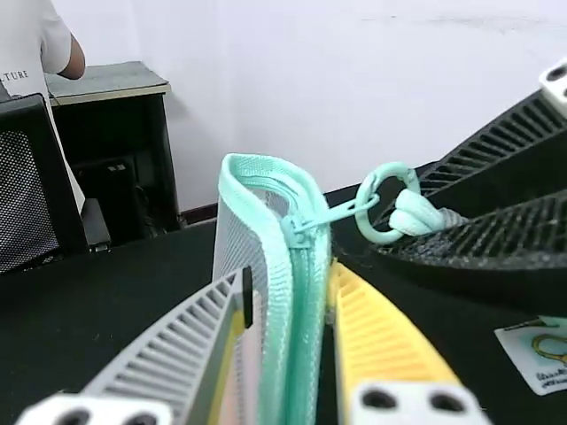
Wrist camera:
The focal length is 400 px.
So is the slider seen at (x=293, y=232) further from the camera than 0.2 m, would you say?
=> no
Camera distance of pixel (x=21, y=202) in metres? A rough figure will do. Just the number.
=> 0.61
the depth at pixel (x=402, y=327) in metres? A rough figure will do. Just the number.
=> 0.10
Give the depth of pixel (x=344, y=249) relative to the camera. (Unit: metres) A rough figure will do. Just the number.
=> 0.50
which is deeper pixel (x=162, y=158) or pixel (x=534, y=34)
=> pixel (x=162, y=158)
How far from the camera would you say pixel (x=555, y=400) is in metres? A rough figure will do. Just the number.
=> 0.32
camera to pixel (x=368, y=73) distance pls
(Unit: metres) A rough figure will do. Just the number.
=> 1.04
